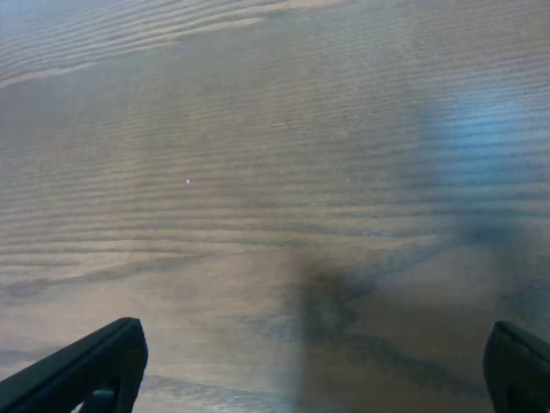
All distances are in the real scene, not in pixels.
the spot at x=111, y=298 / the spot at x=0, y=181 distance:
16.5 cm
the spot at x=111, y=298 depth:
22.1 cm
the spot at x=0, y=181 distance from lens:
30.8 cm
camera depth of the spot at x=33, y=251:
26.1 cm
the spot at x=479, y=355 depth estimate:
14.0 cm
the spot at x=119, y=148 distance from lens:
27.3 cm
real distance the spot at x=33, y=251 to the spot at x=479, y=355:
27.1 cm
